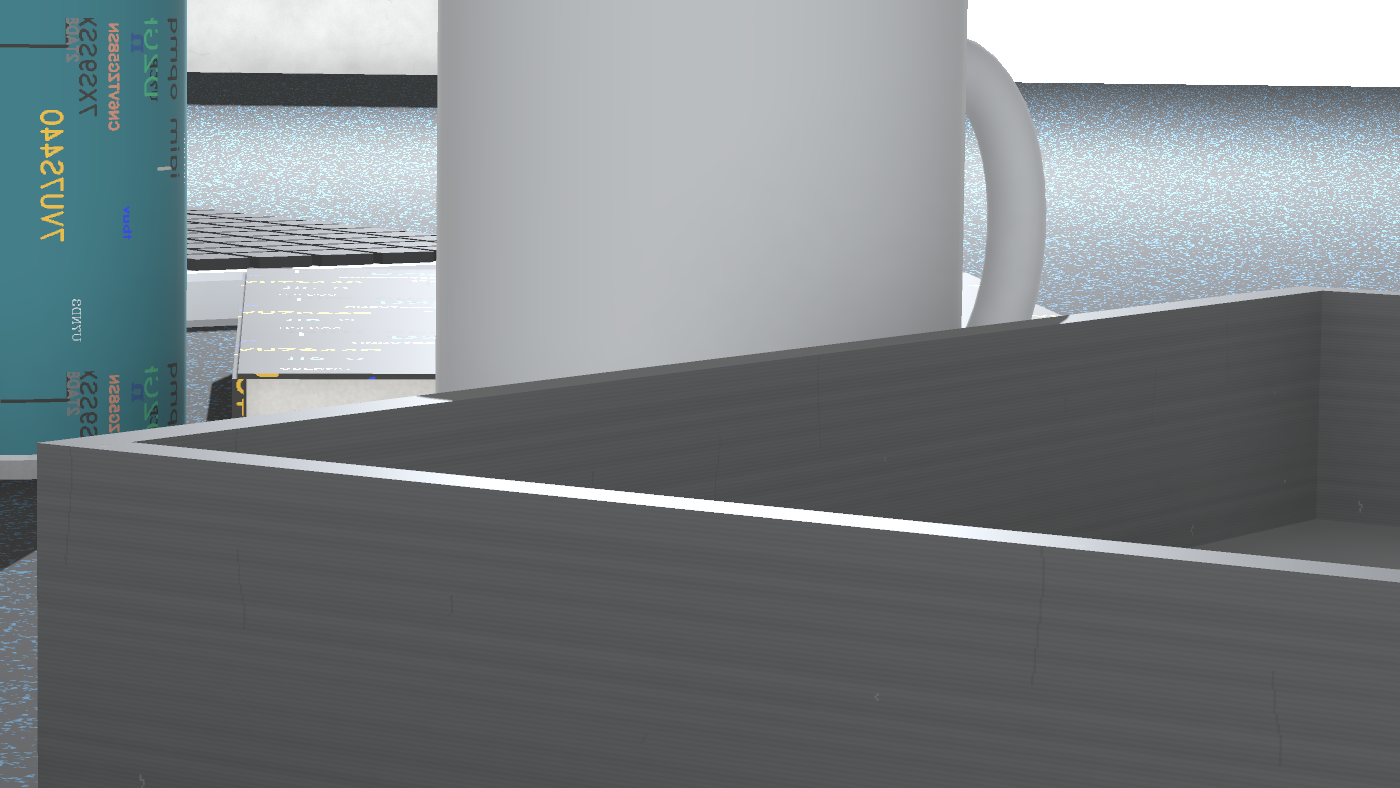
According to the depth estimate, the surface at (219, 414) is 34.4 in from the camera.
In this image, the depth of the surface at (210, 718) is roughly 17.5 in.
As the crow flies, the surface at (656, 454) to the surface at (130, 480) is 4.3 in.
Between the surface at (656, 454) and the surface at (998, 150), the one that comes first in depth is the surface at (656, 454).
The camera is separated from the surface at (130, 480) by 17.7 in.
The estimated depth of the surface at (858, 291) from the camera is 24.4 in.
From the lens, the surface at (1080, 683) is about 15.1 in away.
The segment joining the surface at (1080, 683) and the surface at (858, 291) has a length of 9.4 in.
